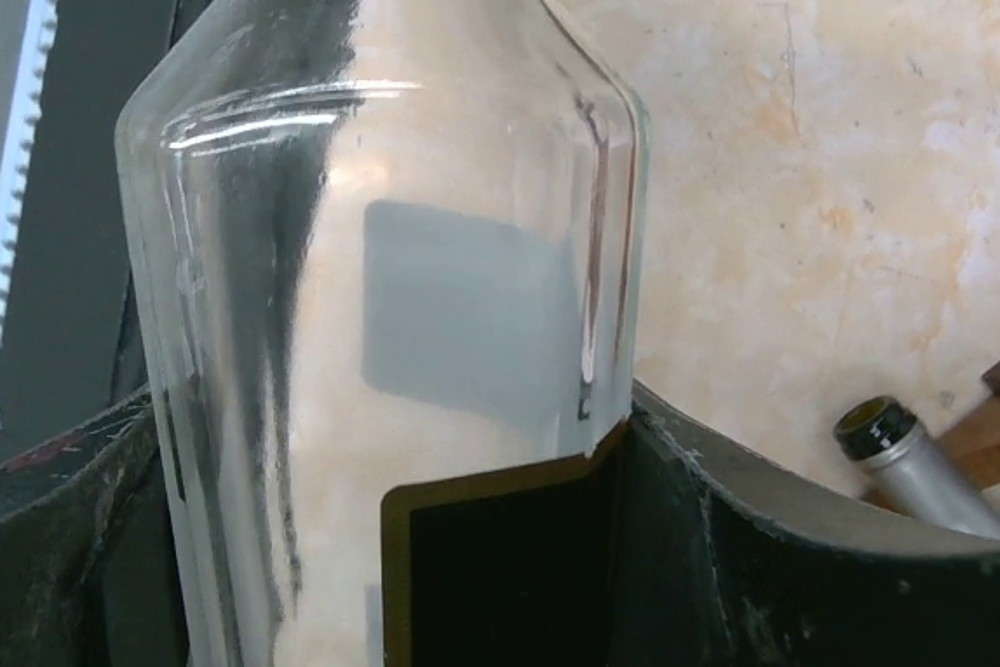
If this photo were flipped vertically, which side of the bottle at (378,133) would the black round cap at (877,424) appear on, right or left? Answer in JSON. Answer: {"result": "right"}
To bring the bottle at (378,133) into the middle of the view after focusing on the black round cap at (877,424), should I tell the operator to pan left or right? Answer in JSON. Answer: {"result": "left"}
If someone denied that the black round cap at (877,424) is farther from the camera than the bottle at (378,133), would they be wrong or right? Answer in JSON. Answer: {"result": "wrong"}
